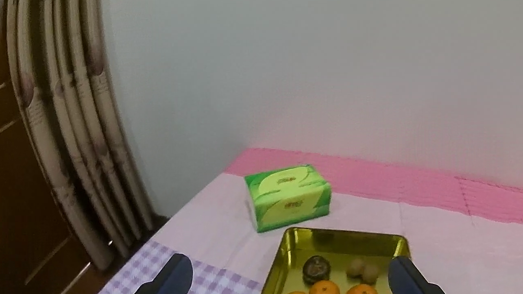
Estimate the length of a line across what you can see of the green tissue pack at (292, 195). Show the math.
True size ≈ 13.4 cm
Endpoints: (251, 204), (331, 188)
Apparent size = √((331 - 251)² + (204 - 188)²) = 82 px
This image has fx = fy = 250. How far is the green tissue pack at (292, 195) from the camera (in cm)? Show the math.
Depth = focal length × true size / apparent size = 250 × 13.4 / 82 = 40.9 cm
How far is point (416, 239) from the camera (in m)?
0.372
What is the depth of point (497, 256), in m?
0.307
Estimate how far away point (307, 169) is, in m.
0.457
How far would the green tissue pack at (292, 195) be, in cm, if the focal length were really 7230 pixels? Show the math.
Depth = focal length × true size / apparent size = 7230 × 13.4 / 82 = 1181.5 cm
